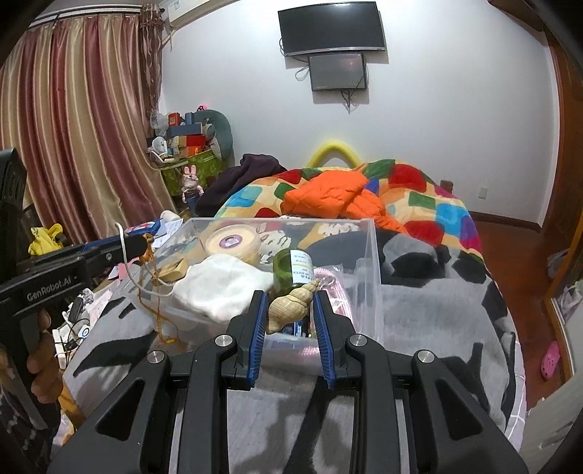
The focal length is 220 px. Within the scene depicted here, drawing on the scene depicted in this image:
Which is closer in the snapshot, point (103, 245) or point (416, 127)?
point (103, 245)

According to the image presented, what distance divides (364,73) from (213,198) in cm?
128.8

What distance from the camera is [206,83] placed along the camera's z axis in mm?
1549

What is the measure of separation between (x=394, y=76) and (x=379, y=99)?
9.03 inches

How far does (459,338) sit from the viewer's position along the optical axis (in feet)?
0.57

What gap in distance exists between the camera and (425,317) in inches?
8.05

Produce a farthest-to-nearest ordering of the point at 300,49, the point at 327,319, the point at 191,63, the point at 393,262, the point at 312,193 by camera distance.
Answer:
the point at 191,63 > the point at 300,49 > the point at 312,193 > the point at 393,262 > the point at 327,319

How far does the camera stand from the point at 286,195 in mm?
486

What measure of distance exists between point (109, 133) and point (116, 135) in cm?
7.6

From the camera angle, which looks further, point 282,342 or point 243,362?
point 282,342

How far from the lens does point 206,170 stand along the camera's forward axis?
1653mm

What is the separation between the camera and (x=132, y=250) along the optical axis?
147mm

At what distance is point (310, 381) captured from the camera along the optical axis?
0.18 meters

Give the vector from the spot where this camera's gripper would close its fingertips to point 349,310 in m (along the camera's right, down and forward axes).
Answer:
(0.057, 0.027, 0.065)

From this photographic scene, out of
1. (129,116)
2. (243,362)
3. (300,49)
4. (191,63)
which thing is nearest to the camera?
(243,362)

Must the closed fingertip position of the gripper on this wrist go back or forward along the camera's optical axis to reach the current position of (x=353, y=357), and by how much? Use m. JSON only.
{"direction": "back", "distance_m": 0.059}

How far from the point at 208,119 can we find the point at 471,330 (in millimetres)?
2054

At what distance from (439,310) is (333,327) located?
0.19 meters

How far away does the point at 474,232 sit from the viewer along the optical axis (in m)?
0.47

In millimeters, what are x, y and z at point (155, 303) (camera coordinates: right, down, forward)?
(-123, 58, 180)

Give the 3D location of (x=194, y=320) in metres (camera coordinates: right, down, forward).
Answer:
(-0.074, 0.063, 0.163)

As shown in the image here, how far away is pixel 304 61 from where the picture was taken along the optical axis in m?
1.27

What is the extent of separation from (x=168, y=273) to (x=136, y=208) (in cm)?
176.7

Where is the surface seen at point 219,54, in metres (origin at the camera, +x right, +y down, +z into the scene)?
(-0.579, -1.603, 1.358)

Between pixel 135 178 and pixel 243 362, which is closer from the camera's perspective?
pixel 243 362

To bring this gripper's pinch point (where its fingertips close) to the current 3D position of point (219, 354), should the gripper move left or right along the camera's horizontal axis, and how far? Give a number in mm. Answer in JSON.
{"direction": "left", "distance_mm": 24}

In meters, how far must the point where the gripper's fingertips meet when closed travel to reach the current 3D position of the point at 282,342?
0.04
